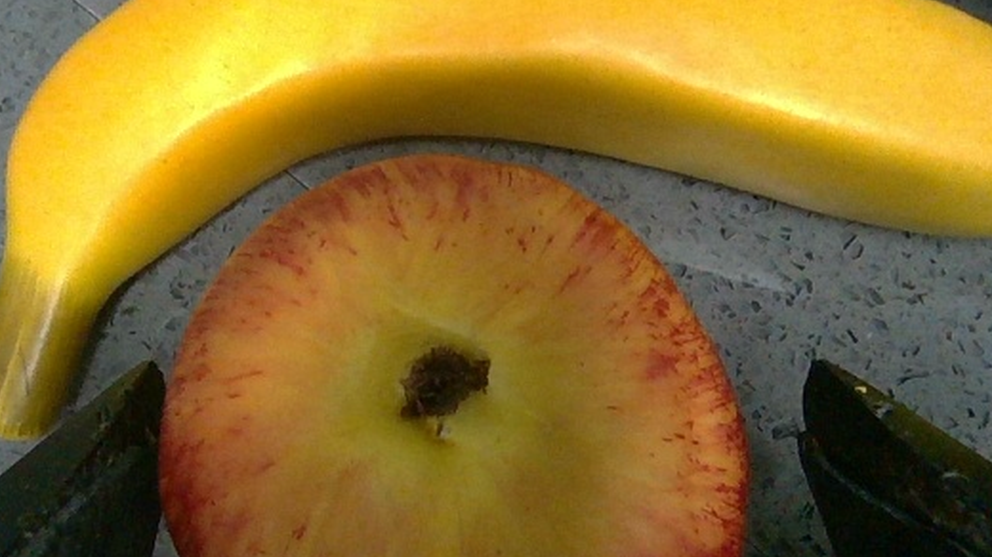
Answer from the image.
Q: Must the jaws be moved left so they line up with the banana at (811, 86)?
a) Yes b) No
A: b
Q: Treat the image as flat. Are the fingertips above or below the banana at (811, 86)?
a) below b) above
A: a
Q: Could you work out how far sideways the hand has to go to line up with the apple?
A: 4 mm left
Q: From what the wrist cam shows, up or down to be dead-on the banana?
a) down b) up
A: b
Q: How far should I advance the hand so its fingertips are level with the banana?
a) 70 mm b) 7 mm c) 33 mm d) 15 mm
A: c
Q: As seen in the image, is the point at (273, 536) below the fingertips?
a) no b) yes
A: b
